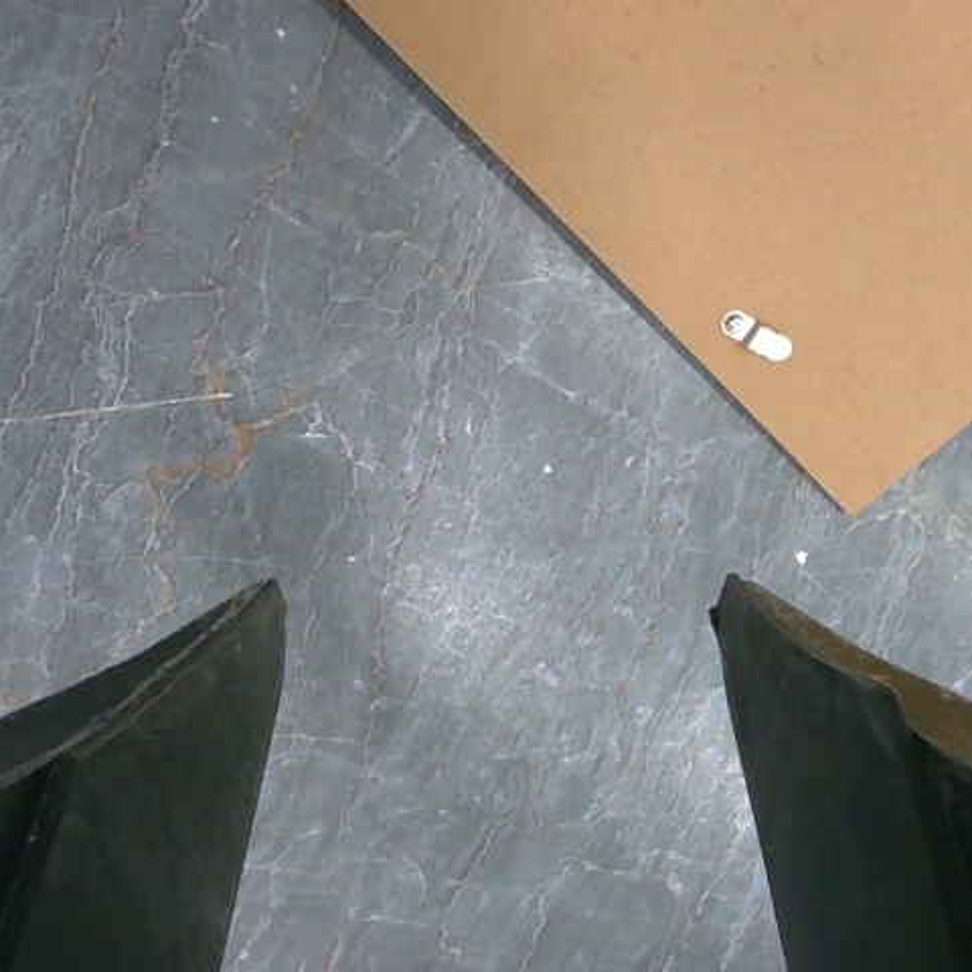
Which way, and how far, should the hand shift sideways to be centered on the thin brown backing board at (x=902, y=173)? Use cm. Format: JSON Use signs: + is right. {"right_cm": 11.2}
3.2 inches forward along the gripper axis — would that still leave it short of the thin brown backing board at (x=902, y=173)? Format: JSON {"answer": true}
